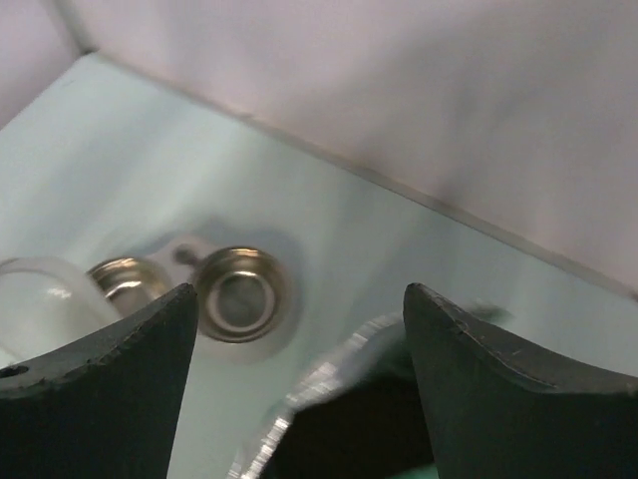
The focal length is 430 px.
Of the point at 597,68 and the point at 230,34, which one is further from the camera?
the point at 230,34

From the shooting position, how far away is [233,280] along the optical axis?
1.951 ft

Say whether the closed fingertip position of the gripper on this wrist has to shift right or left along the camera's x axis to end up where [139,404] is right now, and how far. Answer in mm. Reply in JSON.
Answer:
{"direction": "left", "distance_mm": 34}

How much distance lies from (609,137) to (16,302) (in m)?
0.572

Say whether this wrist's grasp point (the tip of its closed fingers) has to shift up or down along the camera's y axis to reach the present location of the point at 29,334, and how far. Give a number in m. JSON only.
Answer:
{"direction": "down", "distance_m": 0.035}

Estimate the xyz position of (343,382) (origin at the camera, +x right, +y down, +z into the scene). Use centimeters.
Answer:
(1.2, 7.3, 21.8)

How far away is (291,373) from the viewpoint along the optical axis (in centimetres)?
56.0

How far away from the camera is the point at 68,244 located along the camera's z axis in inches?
24.55

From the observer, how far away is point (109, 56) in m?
0.803

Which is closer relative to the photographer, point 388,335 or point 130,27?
point 388,335

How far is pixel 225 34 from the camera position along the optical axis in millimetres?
627

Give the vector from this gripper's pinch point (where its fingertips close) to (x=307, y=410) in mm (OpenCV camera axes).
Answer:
(1, 69, 68)

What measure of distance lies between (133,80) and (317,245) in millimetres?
478

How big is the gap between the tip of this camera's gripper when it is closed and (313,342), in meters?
0.447

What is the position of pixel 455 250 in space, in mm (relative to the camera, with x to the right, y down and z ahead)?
(205, 17, 656)

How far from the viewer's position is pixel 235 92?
72.0cm

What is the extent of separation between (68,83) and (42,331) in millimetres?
706

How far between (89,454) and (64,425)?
0.44 inches

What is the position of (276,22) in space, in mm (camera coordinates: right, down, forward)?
(-57, -289, 567)

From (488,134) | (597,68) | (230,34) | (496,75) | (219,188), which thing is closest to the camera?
(597,68)

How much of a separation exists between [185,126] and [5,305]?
22.37 inches

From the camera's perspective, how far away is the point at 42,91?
0.756 metres

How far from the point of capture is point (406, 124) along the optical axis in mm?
606

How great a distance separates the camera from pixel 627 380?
68 millimetres

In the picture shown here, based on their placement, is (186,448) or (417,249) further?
(417,249)

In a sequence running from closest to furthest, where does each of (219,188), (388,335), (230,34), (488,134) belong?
(388,335) < (488,134) < (230,34) < (219,188)

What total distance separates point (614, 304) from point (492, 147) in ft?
0.980
